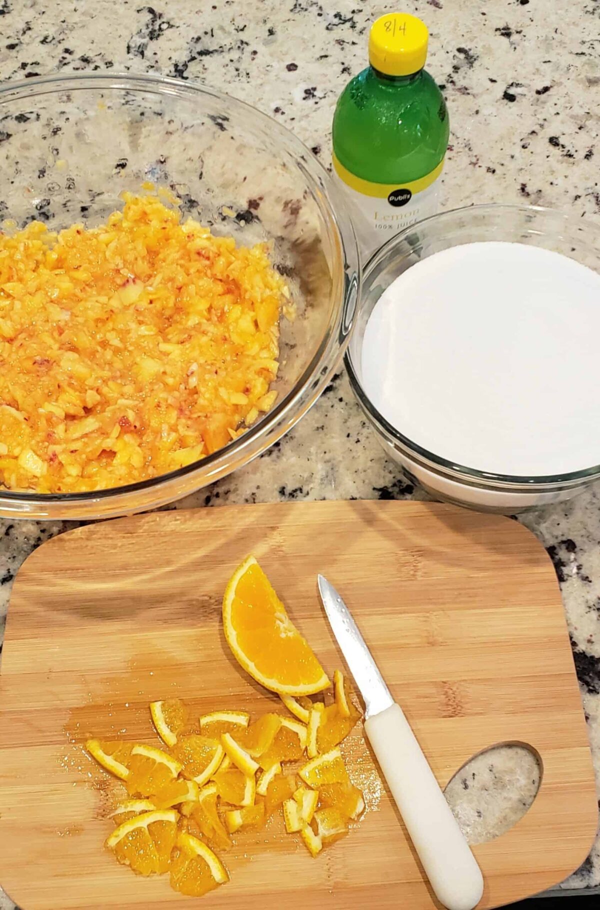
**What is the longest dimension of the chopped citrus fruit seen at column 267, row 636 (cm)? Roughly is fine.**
About 8 centimetres

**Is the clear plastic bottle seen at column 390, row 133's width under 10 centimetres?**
Yes

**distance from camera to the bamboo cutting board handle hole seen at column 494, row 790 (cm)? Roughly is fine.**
About 57 centimetres

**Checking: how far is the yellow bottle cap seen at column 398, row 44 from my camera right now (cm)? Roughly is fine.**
About 57 centimetres

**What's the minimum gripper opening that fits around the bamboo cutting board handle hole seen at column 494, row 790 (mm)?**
About 58 millimetres

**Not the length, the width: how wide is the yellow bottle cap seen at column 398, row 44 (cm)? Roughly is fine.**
About 3 centimetres

